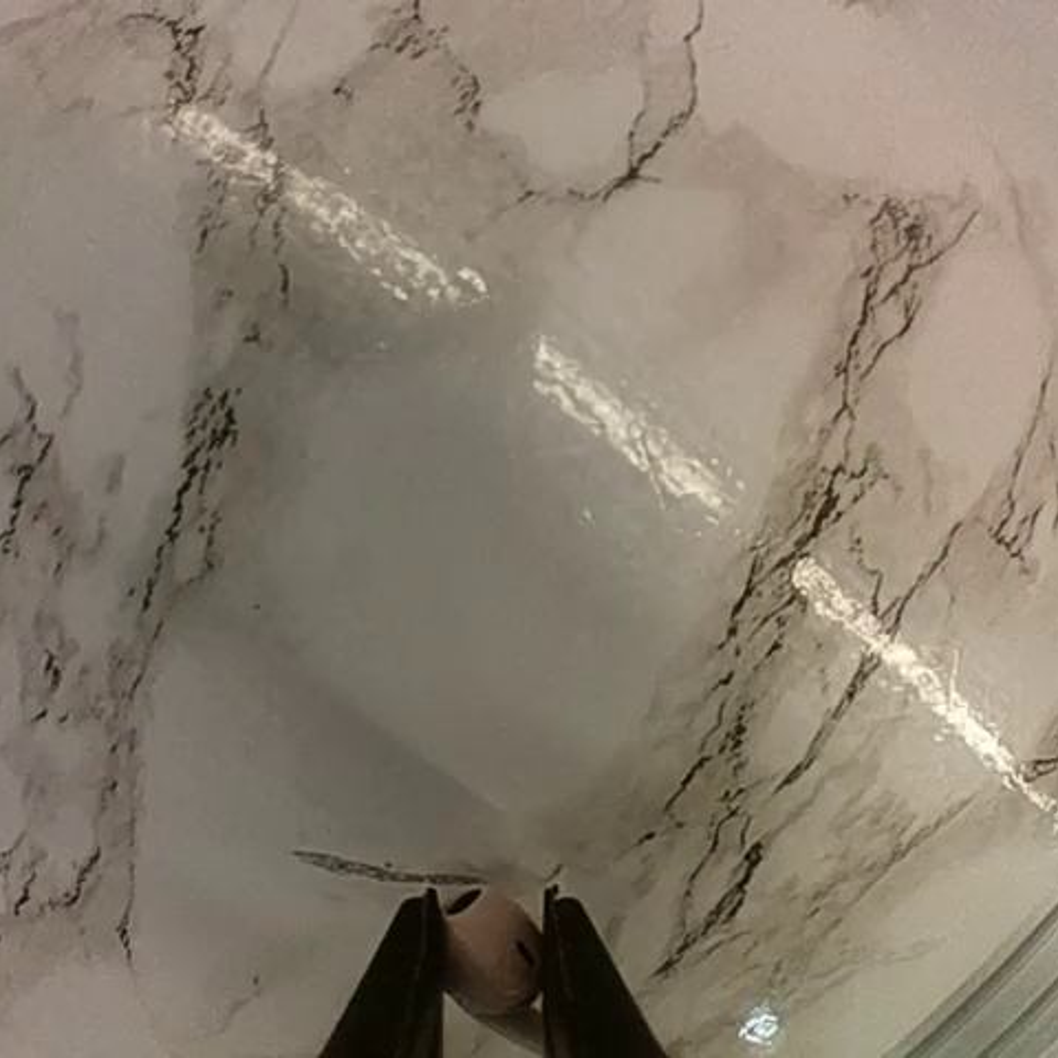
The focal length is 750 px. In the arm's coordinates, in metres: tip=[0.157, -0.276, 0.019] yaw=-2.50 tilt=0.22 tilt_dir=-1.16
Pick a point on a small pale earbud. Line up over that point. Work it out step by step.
Small pale earbud: pixel (494, 937)
Spot straight below the gripper: (492, 931)
Gap right in the image ≈ 0.000 m
Gap up in the image ≈ 0.004 m
Image right, in the arm's axes = (cos(yaw), sin(yaw)) = (cos(-2.50), sin(-2.50)) = (-0.801, -0.598)
Image up, in the arm's axes = (-sin(yaw), cos(yaw)) = (0.598, -0.801)
Move = gap right · image right + gap up · image up = 0.000 · (-0.801, -0.598) + 0.004 · (0.598, -0.801) = (0.002, -0.003) m
Goal = tip + move = (0.157, -0.276) + (0.002, -0.003) = (0.159, -0.279) m
Length of the move = √(0.002² + (-0.003)²) = 0.004 m
Already lined up (within 0.02 m)? 0.004 < 0.02, so yes
